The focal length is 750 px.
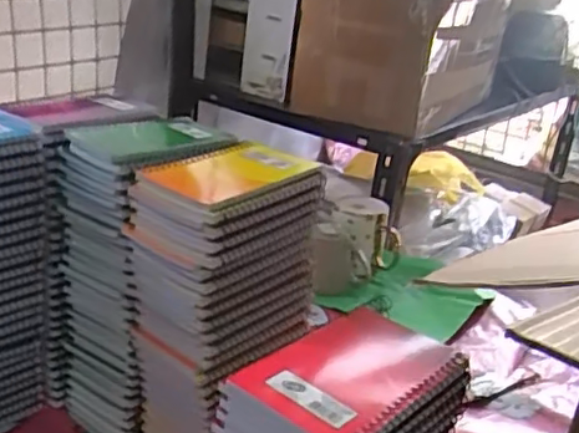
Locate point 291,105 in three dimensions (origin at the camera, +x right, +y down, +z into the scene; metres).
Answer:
(0.004, -0.181, 1.243)

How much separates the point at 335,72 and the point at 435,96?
0.498ft

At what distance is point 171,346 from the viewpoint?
0.597 metres

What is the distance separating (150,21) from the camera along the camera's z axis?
132.8cm

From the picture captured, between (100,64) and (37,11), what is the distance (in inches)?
5.75

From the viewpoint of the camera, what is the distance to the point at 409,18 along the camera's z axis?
110.2 centimetres

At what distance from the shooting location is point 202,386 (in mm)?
578

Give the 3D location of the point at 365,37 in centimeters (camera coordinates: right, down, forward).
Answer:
(10.8, -25.5, 110.2)

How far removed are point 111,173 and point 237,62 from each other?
0.786 m

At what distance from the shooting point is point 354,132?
1.161 m

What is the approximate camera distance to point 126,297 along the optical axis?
62.7 cm

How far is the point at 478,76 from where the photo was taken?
130.3cm

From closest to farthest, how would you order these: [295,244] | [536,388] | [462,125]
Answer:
1. [295,244]
2. [536,388]
3. [462,125]

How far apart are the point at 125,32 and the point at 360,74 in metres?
0.462

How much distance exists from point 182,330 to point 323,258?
475 millimetres

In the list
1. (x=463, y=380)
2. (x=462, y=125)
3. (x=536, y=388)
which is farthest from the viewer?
(x=462, y=125)

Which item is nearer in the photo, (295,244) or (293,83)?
(295,244)

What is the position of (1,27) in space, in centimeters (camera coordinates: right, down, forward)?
(-43.5, -28.5, 114.2)

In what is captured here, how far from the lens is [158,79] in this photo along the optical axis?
1390 millimetres

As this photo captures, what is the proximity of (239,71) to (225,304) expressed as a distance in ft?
2.762

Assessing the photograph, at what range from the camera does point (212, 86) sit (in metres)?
1.376

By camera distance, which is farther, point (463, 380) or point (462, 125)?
point (462, 125)
